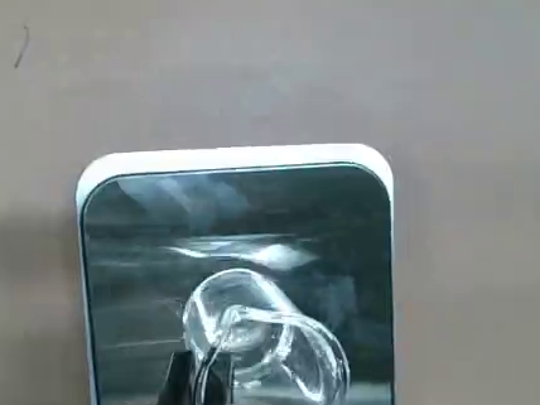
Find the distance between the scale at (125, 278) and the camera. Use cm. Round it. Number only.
22
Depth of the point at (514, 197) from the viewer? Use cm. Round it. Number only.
26
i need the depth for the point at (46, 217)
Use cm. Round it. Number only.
23
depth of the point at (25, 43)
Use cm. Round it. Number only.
22
